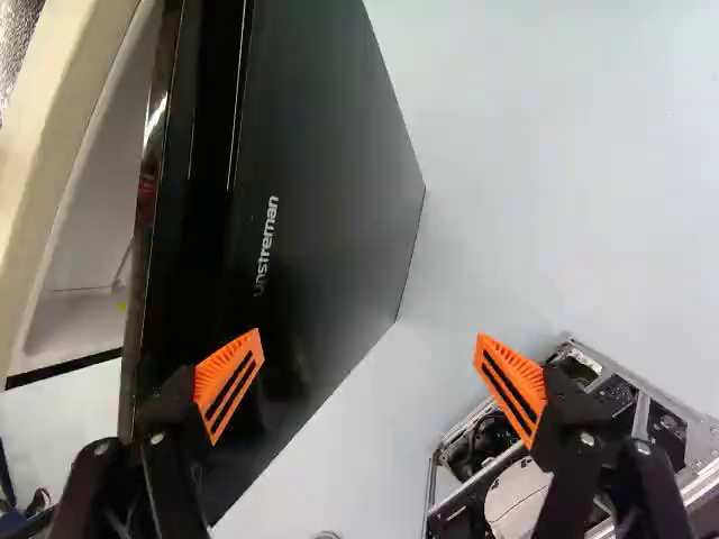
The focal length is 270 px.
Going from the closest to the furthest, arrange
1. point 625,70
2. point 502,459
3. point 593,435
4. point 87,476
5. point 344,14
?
point 87,476, point 593,435, point 344,14, point 502,459, point 625,70

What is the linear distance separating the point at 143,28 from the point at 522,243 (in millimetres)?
857

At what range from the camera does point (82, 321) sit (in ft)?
0.937

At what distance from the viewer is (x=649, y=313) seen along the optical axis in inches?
27.65

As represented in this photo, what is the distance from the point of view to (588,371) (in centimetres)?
66.7

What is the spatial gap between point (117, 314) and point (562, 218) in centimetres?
97.2

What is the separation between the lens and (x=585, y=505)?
8.1 cm

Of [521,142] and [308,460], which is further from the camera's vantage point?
[308,460]

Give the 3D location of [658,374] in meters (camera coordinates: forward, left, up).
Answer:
(0.702, -0.775, -0.251)

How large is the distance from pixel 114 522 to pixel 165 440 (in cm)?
2.8

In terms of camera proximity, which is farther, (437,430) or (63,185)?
(437,430)

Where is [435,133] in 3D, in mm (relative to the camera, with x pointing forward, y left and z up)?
(834, -201, 462)

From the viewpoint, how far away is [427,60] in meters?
0.825

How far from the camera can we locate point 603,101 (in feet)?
2.305

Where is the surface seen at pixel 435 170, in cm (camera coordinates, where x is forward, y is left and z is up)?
(84.1, -20.2, 34.8)

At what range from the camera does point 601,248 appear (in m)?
0.727

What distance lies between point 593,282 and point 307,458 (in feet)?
3.754

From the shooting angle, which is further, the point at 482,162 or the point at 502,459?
the point at 482,162

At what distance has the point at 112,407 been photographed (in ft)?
4.554

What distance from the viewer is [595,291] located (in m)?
0.737

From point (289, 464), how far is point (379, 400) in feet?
1.602

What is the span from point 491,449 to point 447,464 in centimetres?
14.7

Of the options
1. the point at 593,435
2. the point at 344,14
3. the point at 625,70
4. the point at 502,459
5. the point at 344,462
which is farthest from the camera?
the point at 344,462
